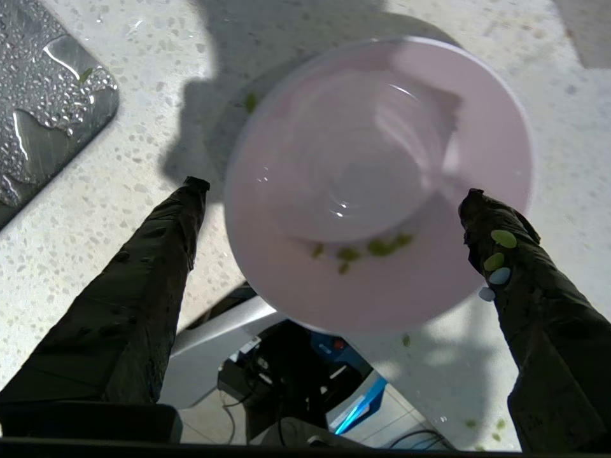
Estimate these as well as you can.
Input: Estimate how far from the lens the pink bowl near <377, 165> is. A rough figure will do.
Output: 7 in.
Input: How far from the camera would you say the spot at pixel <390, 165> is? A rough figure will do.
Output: 7 in.
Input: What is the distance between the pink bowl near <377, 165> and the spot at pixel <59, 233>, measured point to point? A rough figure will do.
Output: 6 in.
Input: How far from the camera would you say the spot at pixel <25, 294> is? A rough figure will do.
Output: 8 in.
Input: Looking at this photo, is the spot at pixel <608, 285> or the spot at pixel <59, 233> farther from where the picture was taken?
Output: The spot at pixel <608, 285>.
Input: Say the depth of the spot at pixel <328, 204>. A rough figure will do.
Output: 7 in.
